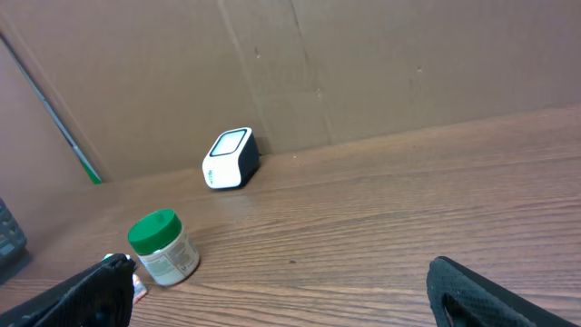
Quick one: depth of the jar at pixel (158, 239)? 14.4 inches.
Determine the left-right offset of the jar at pixel (158, 239) from the fingertips. 6.4 inches left.
